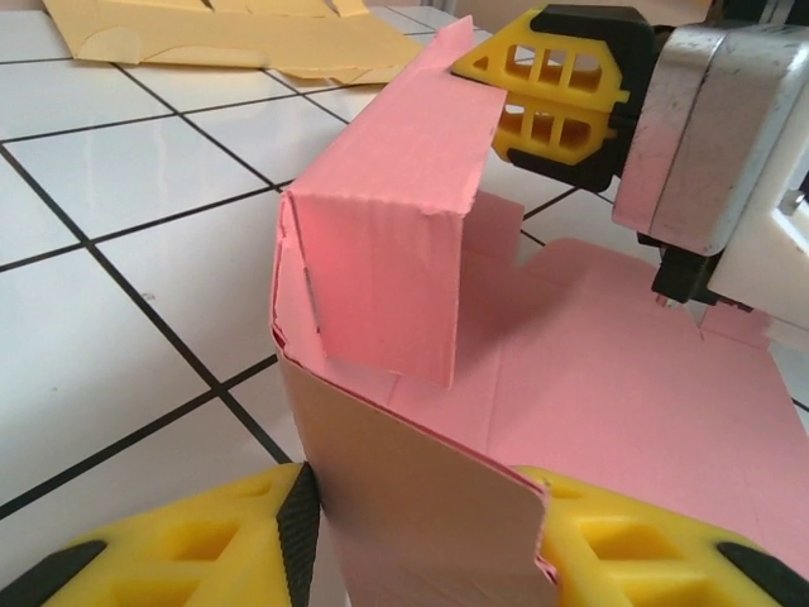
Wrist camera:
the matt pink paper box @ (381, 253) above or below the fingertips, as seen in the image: Above
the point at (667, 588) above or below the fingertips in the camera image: Below
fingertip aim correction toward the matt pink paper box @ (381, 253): Left by 0.6 cm and up by 3.6 cm
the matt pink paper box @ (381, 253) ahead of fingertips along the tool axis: 3.0 cm
